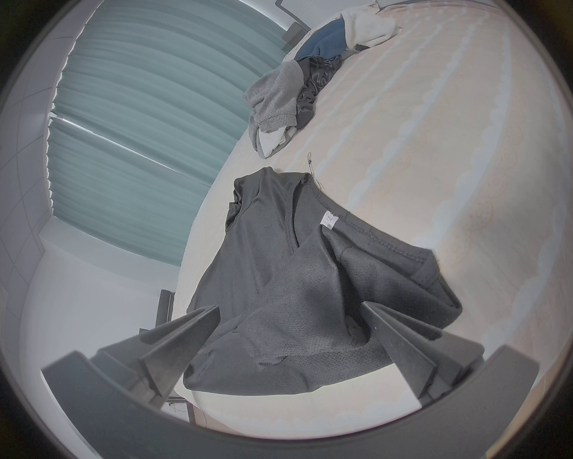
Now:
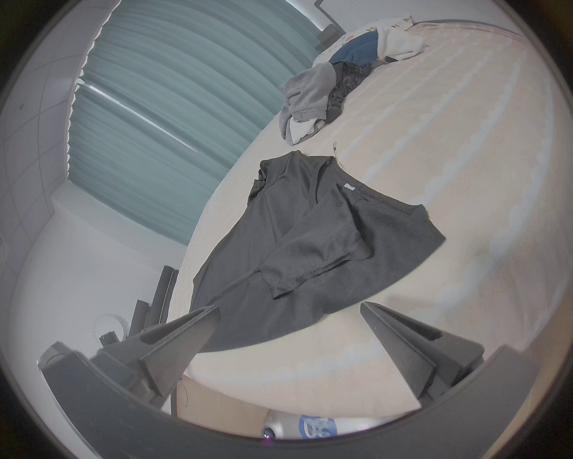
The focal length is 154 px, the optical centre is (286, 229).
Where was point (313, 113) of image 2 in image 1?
[281, 121]
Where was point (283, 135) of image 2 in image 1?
[255, 147]
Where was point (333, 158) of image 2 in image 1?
[309, 175]
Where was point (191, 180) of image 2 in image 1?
[175, 201]
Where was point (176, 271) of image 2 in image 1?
[173, 295]
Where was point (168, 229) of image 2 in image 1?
[160, 253]
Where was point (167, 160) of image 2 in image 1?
[148, 183]
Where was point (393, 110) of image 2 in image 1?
[375, 105]
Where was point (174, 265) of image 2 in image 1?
[170, 288]
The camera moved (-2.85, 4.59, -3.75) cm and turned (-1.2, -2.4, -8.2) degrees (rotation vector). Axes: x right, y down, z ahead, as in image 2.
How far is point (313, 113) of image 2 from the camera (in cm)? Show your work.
In image 1: (281, 121)
Lens distortion: too large to triangulate
Depth: about 29.0 cm
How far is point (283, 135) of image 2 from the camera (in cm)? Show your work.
In image 1: (255, 147)
Lens distortion: too large to triangulate
Depth: about 46.0 cm
